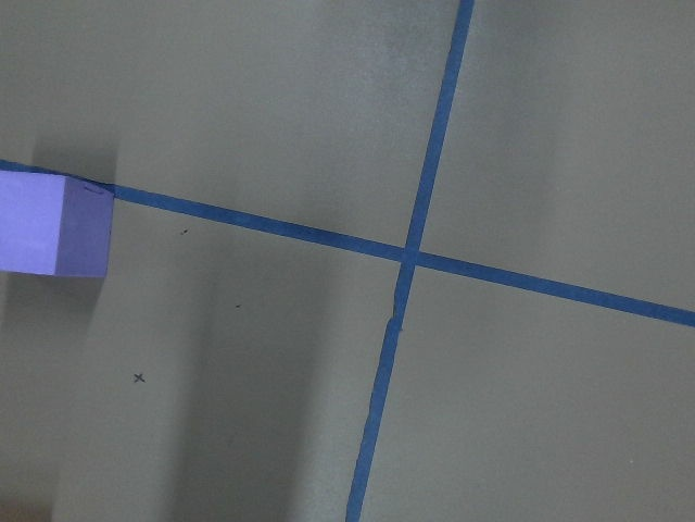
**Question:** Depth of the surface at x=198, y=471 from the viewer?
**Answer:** 346 mm

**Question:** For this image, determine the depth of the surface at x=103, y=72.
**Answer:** 359 mm

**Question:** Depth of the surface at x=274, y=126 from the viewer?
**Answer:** 355 mm

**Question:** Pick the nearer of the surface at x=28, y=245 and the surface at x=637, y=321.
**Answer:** the surface at x=28, y=245

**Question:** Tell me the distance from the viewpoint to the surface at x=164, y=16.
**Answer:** 360 mm

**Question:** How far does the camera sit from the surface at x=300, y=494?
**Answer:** 344 mm

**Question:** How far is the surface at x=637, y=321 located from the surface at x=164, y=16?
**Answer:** 396 mm

